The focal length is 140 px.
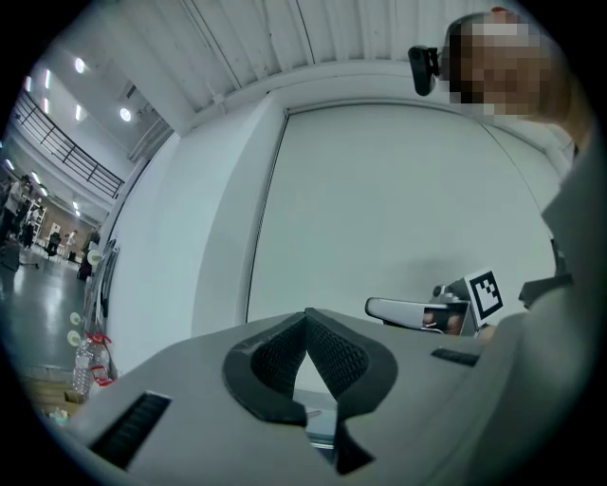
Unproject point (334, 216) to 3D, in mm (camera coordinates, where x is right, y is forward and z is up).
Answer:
(109, 509, 90)

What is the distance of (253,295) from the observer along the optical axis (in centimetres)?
47.7

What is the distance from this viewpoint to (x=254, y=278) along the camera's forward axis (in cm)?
49.9

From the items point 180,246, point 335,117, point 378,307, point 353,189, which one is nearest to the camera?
point 378,307

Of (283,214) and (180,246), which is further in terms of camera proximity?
(283,214)

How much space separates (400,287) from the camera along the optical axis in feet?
1.21

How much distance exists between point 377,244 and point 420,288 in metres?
0.19

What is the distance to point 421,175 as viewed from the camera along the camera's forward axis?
0.48 metres

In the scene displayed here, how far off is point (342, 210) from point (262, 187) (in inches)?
14.94

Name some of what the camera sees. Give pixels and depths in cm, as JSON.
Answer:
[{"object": "blind", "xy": [397, 209], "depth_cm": 45.8}]

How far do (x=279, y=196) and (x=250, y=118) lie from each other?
0.54 metres

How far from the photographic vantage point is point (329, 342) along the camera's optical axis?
73 mm

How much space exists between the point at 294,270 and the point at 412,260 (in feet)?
1.26

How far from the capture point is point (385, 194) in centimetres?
49.2

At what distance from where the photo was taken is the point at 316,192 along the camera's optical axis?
0.57 metres

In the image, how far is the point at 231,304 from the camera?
41.2cm

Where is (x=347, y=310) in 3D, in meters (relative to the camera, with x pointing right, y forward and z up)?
(0.127, 0.386, -0.204)

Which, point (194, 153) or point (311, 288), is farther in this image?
point (194, 153)
